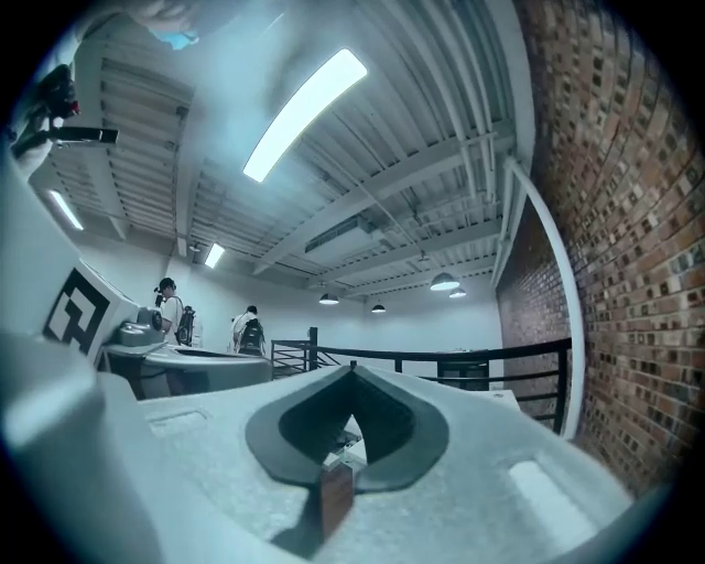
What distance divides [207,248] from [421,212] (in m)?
4.519

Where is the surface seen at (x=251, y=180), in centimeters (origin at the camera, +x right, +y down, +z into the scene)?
(-131.1, -132.8, 172.7)

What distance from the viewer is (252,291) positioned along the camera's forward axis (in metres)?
4.184

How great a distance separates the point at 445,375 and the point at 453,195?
6419 mm

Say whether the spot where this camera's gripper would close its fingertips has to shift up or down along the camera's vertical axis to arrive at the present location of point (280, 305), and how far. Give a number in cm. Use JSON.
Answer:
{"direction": "down", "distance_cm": 59.2}

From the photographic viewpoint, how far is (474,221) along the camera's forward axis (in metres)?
2.554

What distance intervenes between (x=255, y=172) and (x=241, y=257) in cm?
341.0

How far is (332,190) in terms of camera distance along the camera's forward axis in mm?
2031

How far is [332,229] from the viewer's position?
2.757 m

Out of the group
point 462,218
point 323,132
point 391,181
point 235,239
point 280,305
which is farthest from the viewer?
point 280,305

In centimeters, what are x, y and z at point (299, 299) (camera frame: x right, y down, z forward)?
(-181.3, 48.6, 527.7)

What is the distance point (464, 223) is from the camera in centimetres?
262.3

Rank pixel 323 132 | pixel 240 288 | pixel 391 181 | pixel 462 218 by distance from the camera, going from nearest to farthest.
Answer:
1. pixel 323 132
2. pixel 391 181
3. pixel 462 218
4. pixel 240 288

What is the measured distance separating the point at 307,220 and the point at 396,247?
1.957 meters

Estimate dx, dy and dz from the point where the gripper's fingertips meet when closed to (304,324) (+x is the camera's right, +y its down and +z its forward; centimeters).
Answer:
(-163.3, 126.5, 515.5)

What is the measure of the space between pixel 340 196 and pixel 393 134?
1048 millimetres

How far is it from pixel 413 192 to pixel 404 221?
43.9 cm

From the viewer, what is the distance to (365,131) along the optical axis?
1.295 metres

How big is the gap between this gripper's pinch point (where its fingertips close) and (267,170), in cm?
152.1

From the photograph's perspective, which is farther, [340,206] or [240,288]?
[240,288]

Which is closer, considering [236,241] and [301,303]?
[236,241]

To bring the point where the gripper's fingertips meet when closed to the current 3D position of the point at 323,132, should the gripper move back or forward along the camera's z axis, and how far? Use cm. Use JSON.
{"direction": "forward", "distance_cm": 117.6}

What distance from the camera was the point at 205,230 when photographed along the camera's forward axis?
2589 mm

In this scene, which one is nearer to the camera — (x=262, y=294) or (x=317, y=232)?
(x=317, y=232)

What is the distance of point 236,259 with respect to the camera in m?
3.901

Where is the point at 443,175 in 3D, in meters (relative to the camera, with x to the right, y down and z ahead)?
(1.112, -1.363, 1.735)

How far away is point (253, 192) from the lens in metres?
1.930
